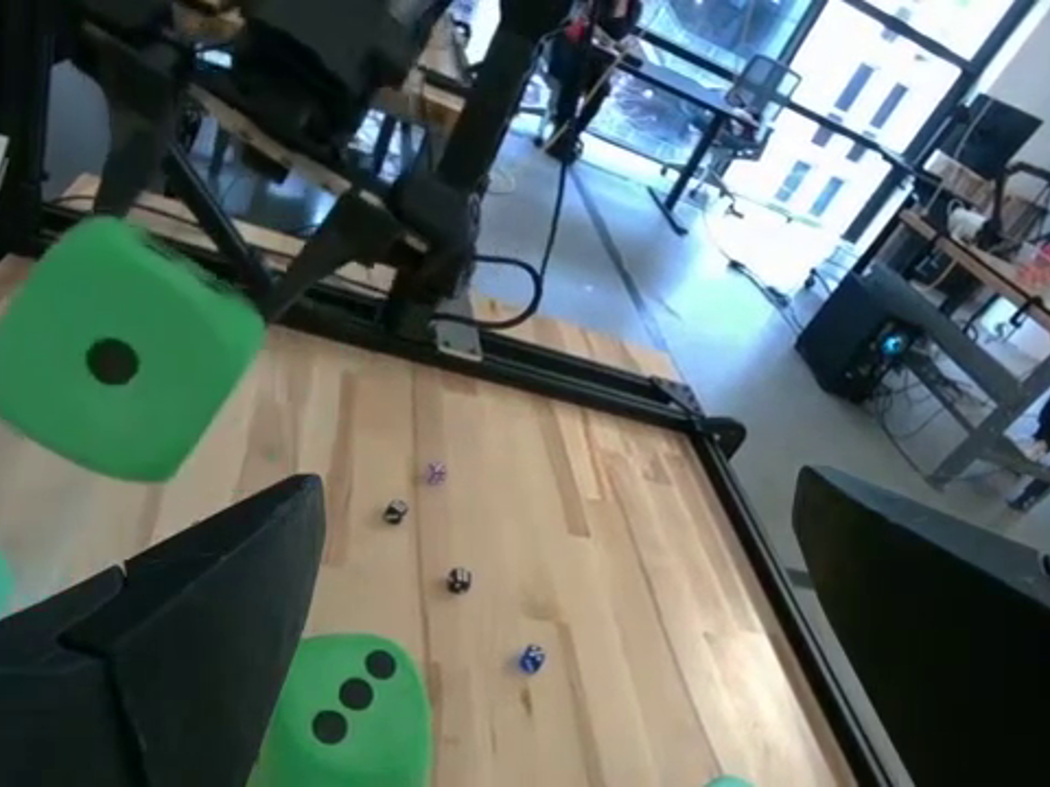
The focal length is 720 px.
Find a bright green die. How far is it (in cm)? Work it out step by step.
Position in the image: (123, 346)
Edge pixels: (52, 450), (179, 259)
Size in pixels = sqrt((179 - 52)**2 + (450 - 259)**2) = 229 px
Physical size ~ 8.1 cm
Depth = focal length * physical size / size in pixels = 720 * 8.1 / 229 = 25.5 cm
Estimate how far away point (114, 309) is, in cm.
24.9
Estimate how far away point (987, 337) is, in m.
3.451
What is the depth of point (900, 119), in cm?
477.0
